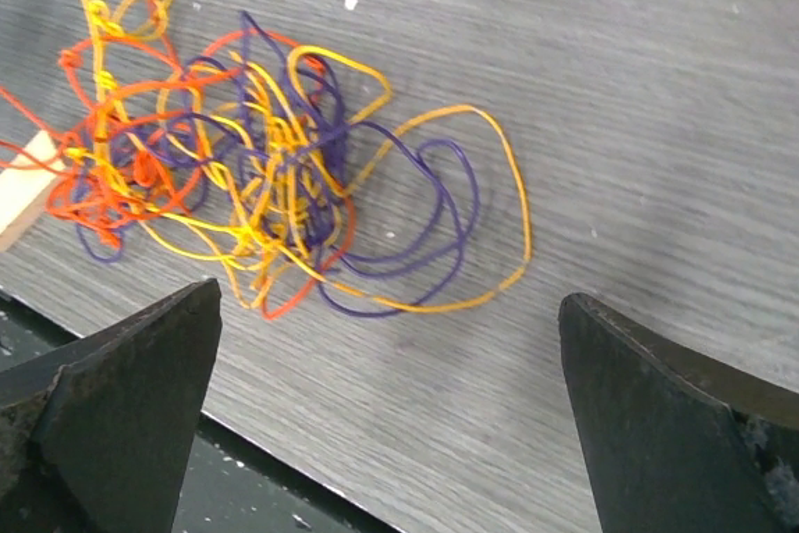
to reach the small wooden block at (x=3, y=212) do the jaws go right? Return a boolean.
false

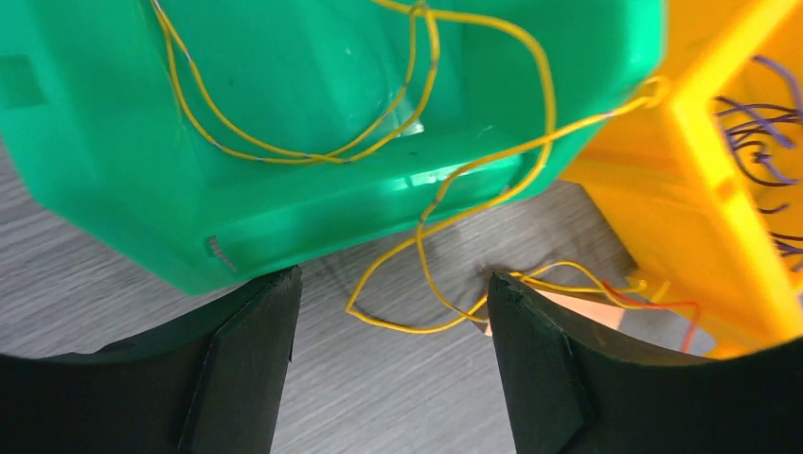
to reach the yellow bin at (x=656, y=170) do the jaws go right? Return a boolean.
true

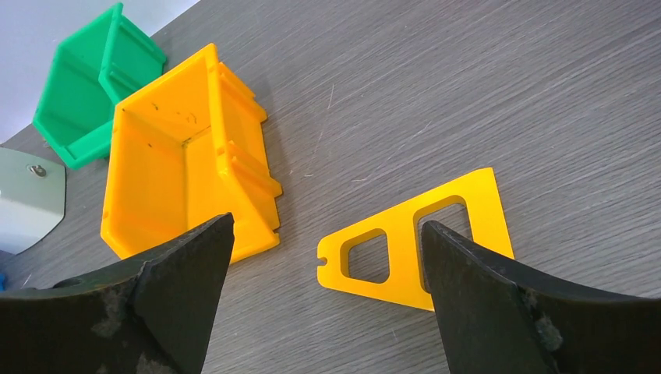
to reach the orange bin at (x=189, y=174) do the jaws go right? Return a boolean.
false

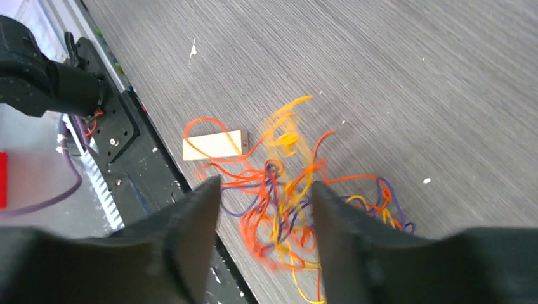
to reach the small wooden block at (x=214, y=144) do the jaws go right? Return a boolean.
false

